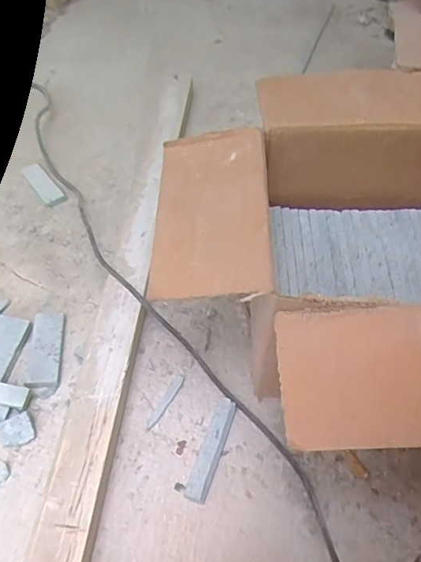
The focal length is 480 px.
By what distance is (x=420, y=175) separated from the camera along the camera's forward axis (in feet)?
1.86

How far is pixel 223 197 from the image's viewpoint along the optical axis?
0.46m

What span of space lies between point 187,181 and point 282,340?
190 millimetres

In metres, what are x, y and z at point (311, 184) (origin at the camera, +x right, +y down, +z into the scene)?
(0.122, -0.117, 0.584)

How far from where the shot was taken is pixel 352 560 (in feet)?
1.48

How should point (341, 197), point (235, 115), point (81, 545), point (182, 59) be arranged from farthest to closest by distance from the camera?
point (182, 59) → point (235, 115) → point (341, 197) → point (81, 545)

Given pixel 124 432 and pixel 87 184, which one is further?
pixel 87 184

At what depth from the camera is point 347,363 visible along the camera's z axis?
382 mm

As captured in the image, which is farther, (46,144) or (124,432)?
(46,144)

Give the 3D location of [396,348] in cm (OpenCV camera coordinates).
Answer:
(14.6, 5.3, 37.4)

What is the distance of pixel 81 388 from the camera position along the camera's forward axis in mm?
518

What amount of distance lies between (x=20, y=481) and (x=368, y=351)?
1.231 ft

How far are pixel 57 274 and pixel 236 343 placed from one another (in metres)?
0.27

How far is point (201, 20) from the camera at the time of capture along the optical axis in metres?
1.13

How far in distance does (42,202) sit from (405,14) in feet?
1.99

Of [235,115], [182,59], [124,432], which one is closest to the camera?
[124,432]

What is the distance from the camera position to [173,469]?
504 millimetres

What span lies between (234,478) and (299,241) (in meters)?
0.27

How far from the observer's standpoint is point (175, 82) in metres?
0.92

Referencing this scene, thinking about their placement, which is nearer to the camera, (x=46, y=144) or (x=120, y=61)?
(x=46, y=144)

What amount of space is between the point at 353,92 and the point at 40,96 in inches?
25.49

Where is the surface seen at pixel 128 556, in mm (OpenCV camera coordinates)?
(-79, 263, 450)

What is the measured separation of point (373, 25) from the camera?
109.7 centimetres
